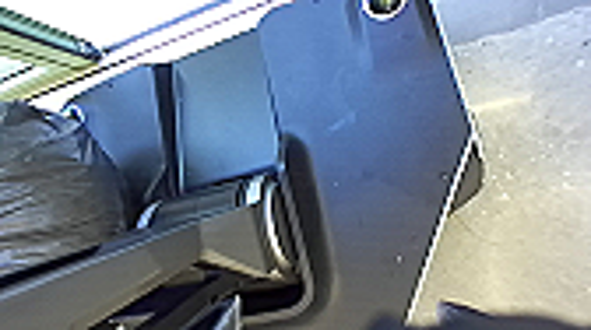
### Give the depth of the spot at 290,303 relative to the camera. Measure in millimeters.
385 millimeters

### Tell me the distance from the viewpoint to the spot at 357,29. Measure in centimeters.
42.0 centimeters

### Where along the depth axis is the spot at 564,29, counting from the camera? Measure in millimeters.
583 millimeters

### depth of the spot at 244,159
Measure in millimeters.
488 millimeters

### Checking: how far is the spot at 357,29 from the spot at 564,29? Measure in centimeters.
45.4 centimeters

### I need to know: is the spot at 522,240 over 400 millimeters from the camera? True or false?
true

